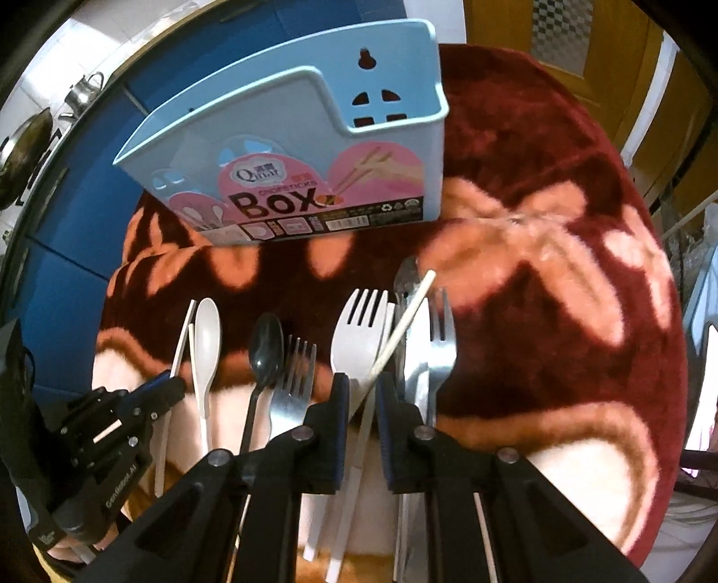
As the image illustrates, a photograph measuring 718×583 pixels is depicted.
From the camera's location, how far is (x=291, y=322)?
0.16m

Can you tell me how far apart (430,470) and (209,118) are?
0.503ft

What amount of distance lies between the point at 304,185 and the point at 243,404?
0.436 feet

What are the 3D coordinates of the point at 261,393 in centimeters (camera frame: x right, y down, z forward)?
(-5.9, 4.9, 15.2)

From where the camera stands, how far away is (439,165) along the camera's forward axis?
0.413ft

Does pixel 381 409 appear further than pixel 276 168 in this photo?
No

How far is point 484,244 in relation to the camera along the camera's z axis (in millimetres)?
144

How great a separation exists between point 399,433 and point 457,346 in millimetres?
66

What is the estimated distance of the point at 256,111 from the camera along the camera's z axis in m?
0.08

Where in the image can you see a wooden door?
(560, 40)

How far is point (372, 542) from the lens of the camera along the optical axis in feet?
0.37

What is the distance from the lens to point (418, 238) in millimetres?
156

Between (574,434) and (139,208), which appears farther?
(139,208)

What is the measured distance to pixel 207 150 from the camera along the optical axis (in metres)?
0.10

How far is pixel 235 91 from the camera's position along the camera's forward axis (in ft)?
0.24

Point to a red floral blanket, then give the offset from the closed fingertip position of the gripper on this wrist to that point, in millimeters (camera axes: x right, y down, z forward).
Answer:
[538, 189], offset (133, -128, 29)

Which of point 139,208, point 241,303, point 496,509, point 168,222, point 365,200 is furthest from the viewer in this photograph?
point 139,208

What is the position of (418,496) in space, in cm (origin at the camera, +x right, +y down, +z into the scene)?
(3.0, 9.3, 11.4)

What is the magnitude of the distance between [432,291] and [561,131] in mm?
196
